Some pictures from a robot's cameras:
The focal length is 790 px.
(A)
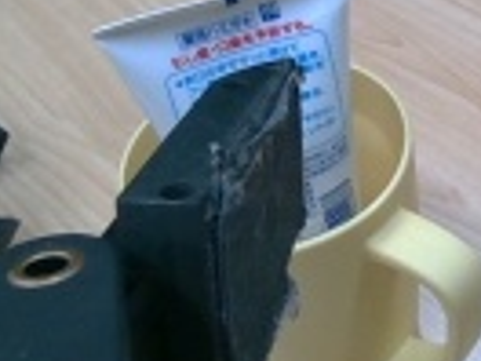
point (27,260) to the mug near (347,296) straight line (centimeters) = 16.3
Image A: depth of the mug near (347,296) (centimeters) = 22.8
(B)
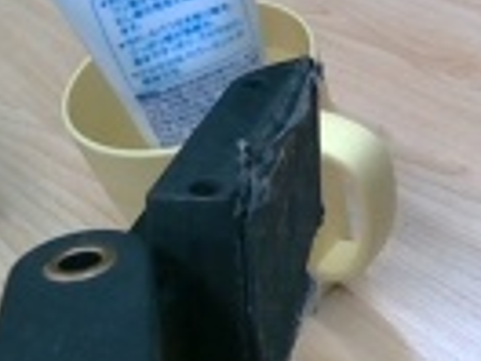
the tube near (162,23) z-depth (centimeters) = 24.7
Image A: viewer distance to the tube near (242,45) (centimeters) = 20.3
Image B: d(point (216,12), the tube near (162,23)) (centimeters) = 1.6
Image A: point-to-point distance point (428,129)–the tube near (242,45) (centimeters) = 19.1
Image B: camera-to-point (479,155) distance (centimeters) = 34.9
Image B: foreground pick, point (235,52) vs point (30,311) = point (30,311)
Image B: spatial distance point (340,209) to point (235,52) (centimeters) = 7.6
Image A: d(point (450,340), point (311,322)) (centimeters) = 4.0
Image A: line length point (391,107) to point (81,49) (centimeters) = 28.6
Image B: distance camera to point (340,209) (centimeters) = 29.6
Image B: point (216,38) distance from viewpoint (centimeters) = 25.1
